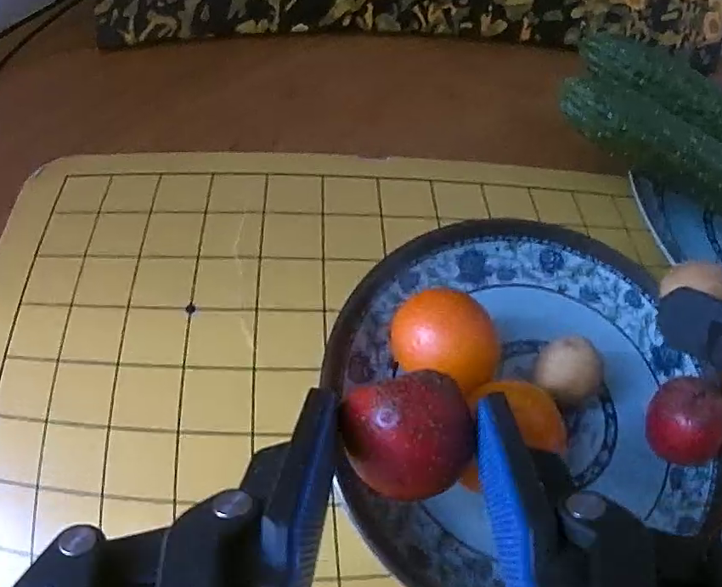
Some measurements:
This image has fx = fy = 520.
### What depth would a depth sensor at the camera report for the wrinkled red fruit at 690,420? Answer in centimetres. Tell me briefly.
13.5 cm, roughly.

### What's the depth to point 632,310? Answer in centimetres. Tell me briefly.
Its depth is about 18.4 cm.

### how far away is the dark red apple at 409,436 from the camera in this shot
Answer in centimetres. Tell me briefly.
Around 10.7 cm.

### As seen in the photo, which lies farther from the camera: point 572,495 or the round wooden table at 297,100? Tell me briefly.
Probably the round wooden table at 297,100.

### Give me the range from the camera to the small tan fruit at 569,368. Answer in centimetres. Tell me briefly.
Close to 14.9 cm.

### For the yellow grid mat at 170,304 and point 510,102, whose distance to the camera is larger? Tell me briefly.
Point 510,102 sits farther back.

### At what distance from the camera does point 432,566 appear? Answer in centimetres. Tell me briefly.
12.6 cm, roughly.

